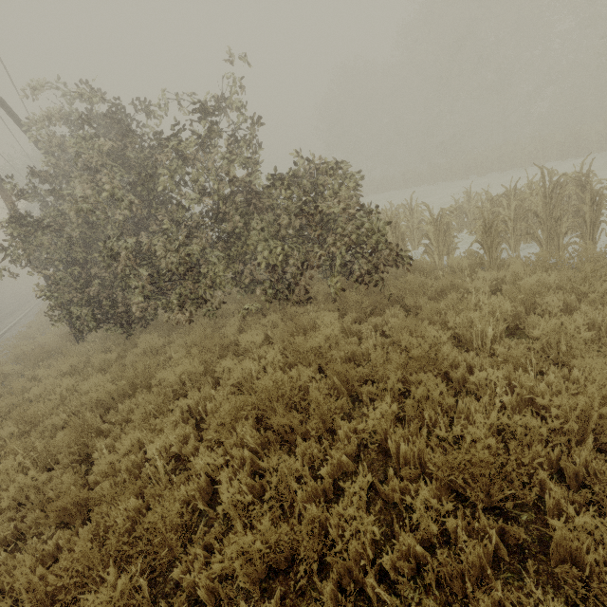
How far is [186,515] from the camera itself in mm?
3125

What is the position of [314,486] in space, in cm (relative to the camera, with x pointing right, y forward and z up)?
(11, 306, -184)

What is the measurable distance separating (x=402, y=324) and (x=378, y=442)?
209 cm

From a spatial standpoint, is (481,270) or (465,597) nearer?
(465,597)

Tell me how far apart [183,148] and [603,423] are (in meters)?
7.57

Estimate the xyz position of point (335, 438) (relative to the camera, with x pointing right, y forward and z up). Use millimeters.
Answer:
(391, 3730, -1661)

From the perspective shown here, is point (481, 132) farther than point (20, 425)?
Yes

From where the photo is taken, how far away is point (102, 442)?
4.89 meters

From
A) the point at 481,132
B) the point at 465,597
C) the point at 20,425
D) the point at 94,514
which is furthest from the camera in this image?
the point at 481,132

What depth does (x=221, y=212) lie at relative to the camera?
7250mm

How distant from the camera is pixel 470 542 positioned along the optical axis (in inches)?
81.0

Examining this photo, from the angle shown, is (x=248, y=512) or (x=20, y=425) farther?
(x=20, y=425)

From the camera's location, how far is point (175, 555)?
3.04 metres

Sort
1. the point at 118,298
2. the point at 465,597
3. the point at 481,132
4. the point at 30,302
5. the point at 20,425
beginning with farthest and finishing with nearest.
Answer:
the point at 30,302 → the point at 481,132 → the point at 118,298 → the point at 20,425 → the point at 465,597

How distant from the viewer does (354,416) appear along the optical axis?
4.13 m

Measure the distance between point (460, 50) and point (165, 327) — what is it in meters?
29.0

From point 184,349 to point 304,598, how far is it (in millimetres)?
5698

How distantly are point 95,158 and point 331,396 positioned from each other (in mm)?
7320

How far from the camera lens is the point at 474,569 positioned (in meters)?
2.13

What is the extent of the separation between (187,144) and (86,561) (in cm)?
702

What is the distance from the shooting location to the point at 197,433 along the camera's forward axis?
4.59 metres

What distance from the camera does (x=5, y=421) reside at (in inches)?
238
